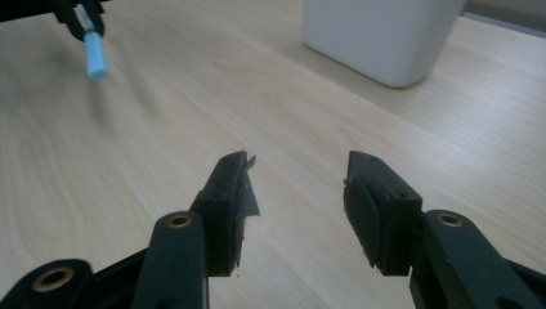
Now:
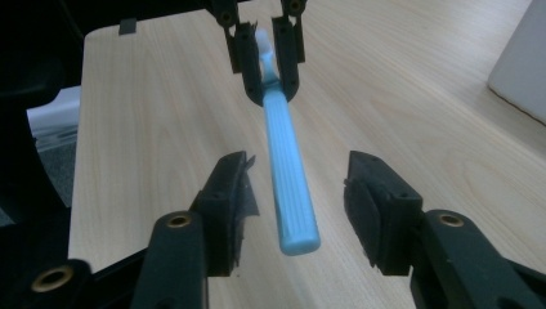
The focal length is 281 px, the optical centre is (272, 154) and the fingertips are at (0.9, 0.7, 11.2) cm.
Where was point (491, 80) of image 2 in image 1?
[304, 37]
